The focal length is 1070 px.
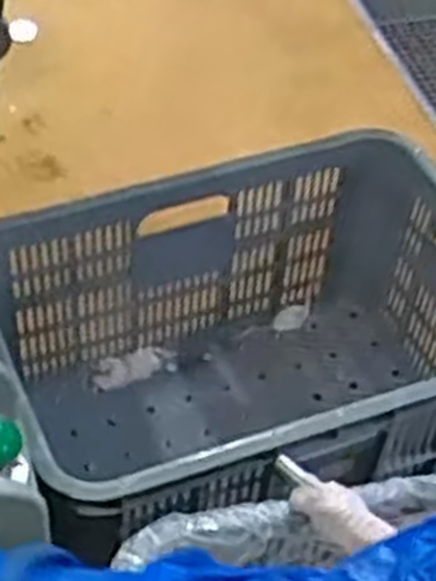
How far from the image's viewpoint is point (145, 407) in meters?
1.276

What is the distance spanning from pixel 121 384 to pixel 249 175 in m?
0.305

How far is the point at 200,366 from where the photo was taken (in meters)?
1.336

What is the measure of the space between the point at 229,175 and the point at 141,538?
18.98 inches

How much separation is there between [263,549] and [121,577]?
0.431 m

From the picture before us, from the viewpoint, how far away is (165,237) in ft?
3.984

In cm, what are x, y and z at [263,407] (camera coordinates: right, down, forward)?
(5.6, 14.3, 131.2)

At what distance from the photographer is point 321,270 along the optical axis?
54.28 inches

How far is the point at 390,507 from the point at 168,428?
0.438 m

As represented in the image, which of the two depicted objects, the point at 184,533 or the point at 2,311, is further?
the point at 2,311

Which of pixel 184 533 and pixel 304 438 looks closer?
pixel 184 533

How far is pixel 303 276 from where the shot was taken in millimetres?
1377

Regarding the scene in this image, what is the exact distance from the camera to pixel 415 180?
135.2cm

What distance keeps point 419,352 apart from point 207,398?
0.270 m

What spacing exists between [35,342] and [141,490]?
1.259 feet

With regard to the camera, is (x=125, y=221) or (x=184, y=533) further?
(x=125, y=221)

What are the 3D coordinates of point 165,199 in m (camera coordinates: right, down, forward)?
(-0.058, -0.098, 1.183)

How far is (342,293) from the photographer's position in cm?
142.0

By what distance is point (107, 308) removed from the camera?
125.8cm

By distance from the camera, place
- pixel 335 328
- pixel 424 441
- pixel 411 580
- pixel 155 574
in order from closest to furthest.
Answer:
pixel 411 580, pixel 155 574, pixel 424 441, pixel 335 328

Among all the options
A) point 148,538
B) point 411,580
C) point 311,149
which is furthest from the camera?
point 311,149

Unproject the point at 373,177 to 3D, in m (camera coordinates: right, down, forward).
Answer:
(0.186, -0.132, 1.328)

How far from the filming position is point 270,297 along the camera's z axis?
1.378 meters
